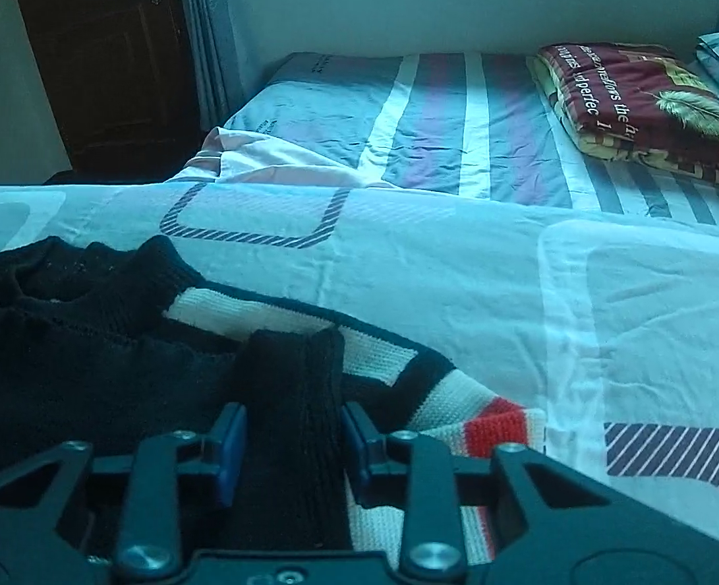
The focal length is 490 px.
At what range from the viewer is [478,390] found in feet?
0.565

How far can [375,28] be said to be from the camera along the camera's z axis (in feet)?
4.804

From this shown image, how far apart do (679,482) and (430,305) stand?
0.435 ft

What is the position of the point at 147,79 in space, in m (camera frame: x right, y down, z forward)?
(-0.819, -0.862, 1.680)

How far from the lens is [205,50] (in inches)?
57.92

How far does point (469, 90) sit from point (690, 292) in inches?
45.23

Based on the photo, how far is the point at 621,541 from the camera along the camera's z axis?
5.8 centimetres

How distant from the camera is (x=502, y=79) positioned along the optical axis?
127.7 centimetres

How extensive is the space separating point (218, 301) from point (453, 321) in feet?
0.349

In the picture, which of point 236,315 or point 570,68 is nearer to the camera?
point 236,315

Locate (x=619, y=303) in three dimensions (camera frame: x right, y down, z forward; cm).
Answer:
(12.6, 0.4, 21.1)

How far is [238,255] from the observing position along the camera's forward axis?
24.9 centimetres

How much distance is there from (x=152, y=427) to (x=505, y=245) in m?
0.190

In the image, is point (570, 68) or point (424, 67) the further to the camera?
point (424, 67)

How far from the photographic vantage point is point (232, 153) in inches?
36.01

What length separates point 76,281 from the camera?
0.766 ft

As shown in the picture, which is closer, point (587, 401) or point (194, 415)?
point (194, 415)

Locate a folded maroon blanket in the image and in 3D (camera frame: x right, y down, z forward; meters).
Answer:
(647, 105), at (0.627, -0.394, 0.854)
